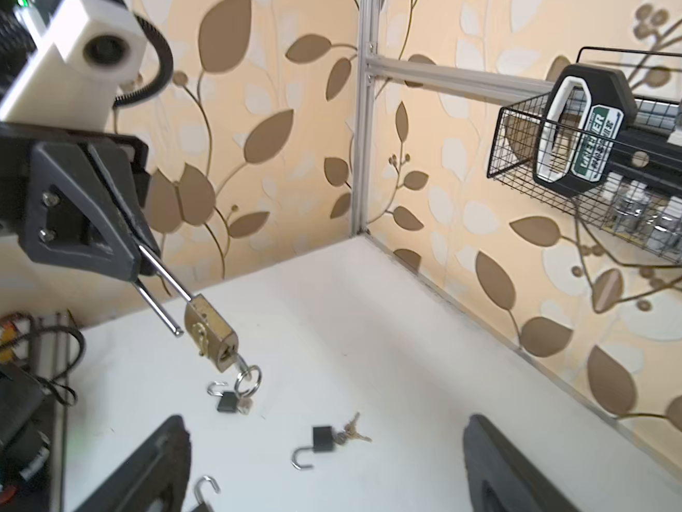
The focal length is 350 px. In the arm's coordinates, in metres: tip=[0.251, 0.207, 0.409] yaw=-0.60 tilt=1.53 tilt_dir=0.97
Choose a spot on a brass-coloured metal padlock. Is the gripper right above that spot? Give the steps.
Brass-coloured metal padlock: pixel (216, 340)
Going straight down, the gripper lands: below the picture
Error right in the picture ~ -0.046 m
Error up in the picture ~ 0.053 m
Picture right, in the arm's axes = (cos(yaw), sin(yaw)) = (cos(-0.60), sin(-0.60)) = (0.825, -0.565)
Picture up, in the arm's axes = (-sin(yaw), cos(yaw)) = (0.565, 0.825)
Move = error right * picture right + error up * picture up = -0.046 * (0.825, -0.565) + 0.053 * (0.565, 0.825) = (-0.008, 0.070) m
New position = tip + move = (0.251, 0.207) + (-0.008, 0.070) = (0.243, 0.277) m
Length of the move = sqrt((-0.008)**2 + 0.070**2) = 0.070 m
Lined up (within 0.02 m)? 0.070 >= 0.02, so no
